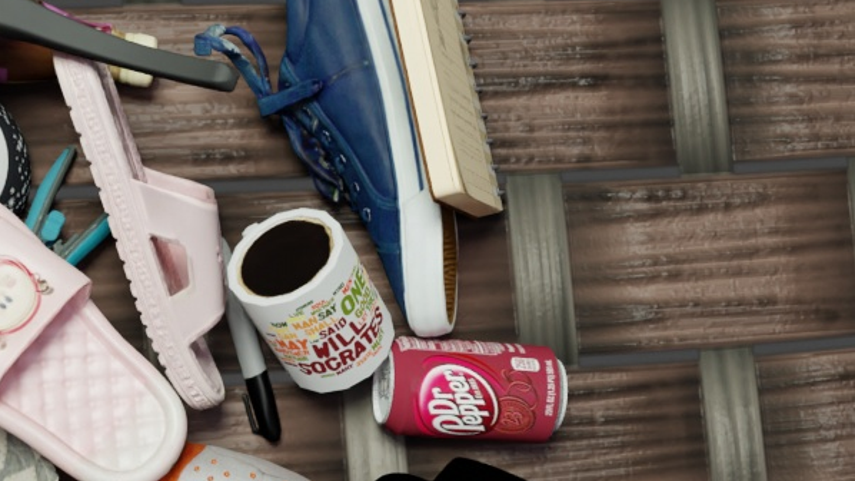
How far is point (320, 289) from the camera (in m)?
0.781
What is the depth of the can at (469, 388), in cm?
84.2
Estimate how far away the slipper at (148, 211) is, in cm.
79.7
